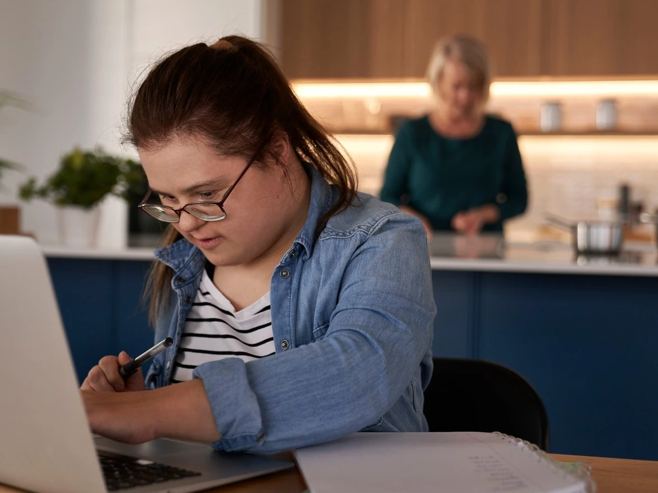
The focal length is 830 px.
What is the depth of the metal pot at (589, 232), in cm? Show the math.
Edges: (544, 218), (622, 227)
Physical size ≈ 23.9 cm
Size in pixels = √((622 − 544)² + (227 − 218)²) = 79 px
Depth = focal length × physical size / size in pixels = 830 × 23.9 / 79 = 251.1 cm
